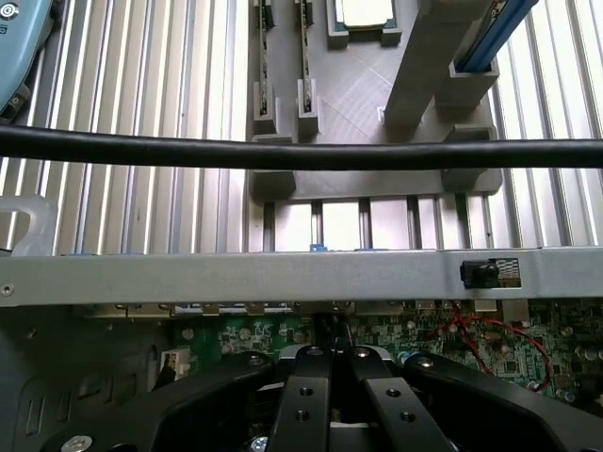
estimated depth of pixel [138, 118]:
33 cm.
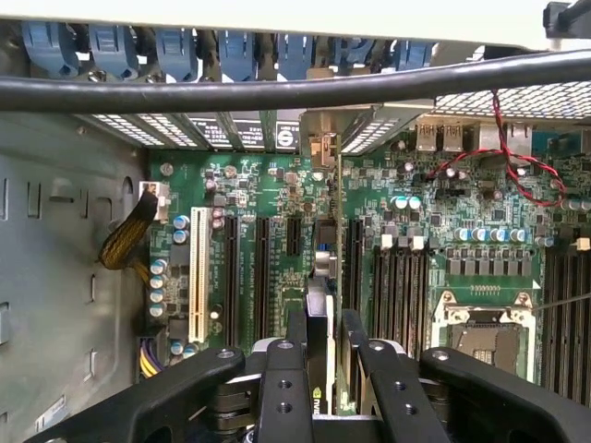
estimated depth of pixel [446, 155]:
25 cm.
